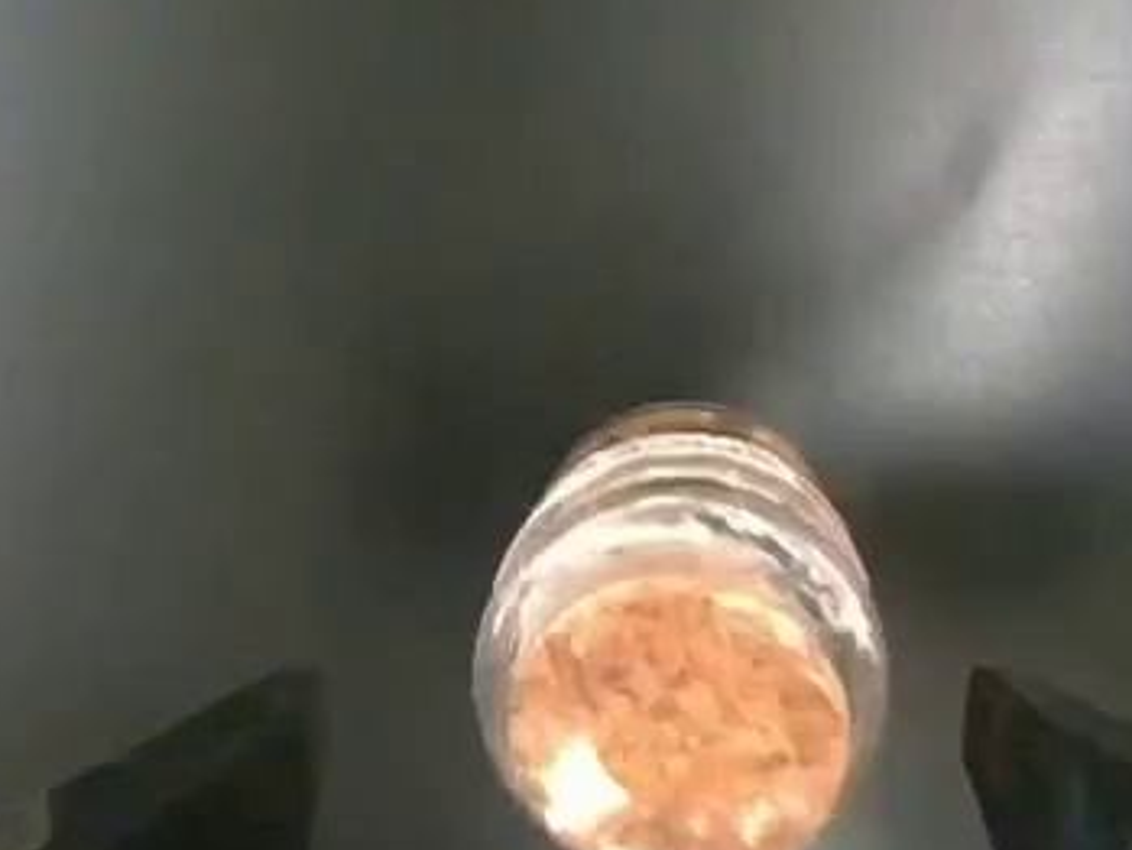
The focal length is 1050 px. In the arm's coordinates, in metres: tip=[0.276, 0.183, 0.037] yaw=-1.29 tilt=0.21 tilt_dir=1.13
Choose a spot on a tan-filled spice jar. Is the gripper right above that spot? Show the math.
Tan-filled spice jar: pixel (679, 650)
Where the gripper would land: (651, 708)
Offset right in the picture ≈ 0.004 m
Offset up in the picture ≈ 0.012 m
Picture right, in the arm's axes = (cos(yaw), sin(yaw)) = (cos(-1.29), sin(-1.29)) = (0.277, -0.961)
Picture up, in the arm's axes = (-sin(yaw), cos(yaw)) = (0.961, 0.277)
Move = offset right × picture right + offset up × picture up = 0.004 × (0.277, -0.961) + 0.012 × (0.961, 0.277) = (0.013, -0.001) m
Goal = tip + move = (0.276, 0.183) + (0.013, -0.001) = (0.289, 0.182) m
Length of the move = √(0.013² + (-0.001)²) = 0.013 m
Lined up (within 0.02 m)? 0.013 < 0.02, so yes
